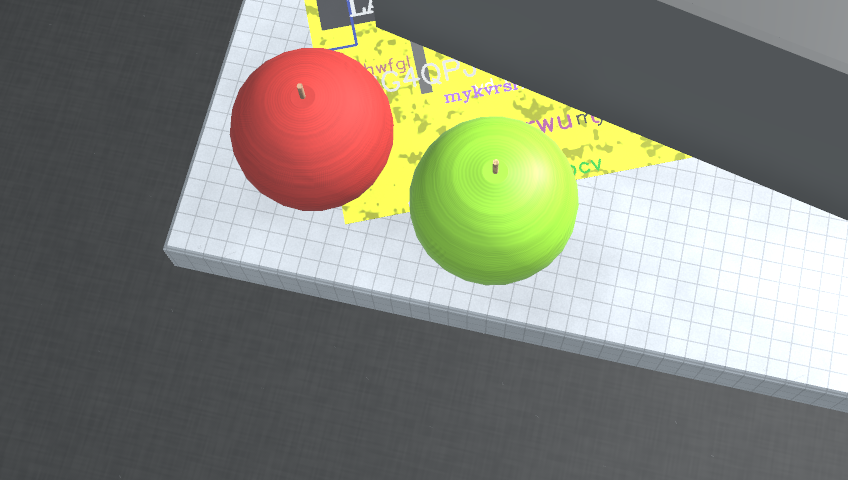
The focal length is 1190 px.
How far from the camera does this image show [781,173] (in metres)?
0.550

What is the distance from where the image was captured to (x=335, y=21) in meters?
0.606

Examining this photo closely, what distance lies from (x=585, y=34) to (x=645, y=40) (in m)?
0.029

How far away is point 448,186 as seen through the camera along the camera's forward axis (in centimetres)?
50.4

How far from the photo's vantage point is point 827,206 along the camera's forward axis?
55.8 centimetres

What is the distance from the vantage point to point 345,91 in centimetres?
52.0

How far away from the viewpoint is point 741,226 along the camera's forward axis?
563mm

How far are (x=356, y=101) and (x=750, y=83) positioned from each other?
168mm

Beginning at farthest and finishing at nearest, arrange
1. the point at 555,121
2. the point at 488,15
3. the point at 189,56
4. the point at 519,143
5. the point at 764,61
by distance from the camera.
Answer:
1. the point at 189,56
2. the point at 555,121
3. the point at 488,15
4. the point at 519,143
5. the point at 764,61

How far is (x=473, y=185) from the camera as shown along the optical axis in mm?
500

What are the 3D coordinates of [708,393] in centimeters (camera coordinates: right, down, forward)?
(32.6, 17.6, 136.0)

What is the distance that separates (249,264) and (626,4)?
21.4 centimetres

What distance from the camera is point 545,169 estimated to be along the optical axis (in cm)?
50.6

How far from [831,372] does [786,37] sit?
0.556 feet

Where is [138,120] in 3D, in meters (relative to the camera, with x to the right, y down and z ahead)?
(-0.360, -0.151, 1.497)

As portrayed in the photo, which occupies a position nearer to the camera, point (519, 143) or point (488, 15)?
point (519, 143)

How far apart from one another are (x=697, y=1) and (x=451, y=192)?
188 millimetres

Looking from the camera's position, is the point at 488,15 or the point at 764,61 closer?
the point at 764,61

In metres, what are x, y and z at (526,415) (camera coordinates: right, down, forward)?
(0.117, 0.201, 1.359)

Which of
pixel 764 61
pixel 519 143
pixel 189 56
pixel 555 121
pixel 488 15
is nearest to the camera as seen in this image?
pixel 764 61

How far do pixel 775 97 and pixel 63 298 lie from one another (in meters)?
1.103

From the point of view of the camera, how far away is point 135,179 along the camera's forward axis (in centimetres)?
147.1

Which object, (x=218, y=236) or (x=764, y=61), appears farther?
(x=218, y=236)
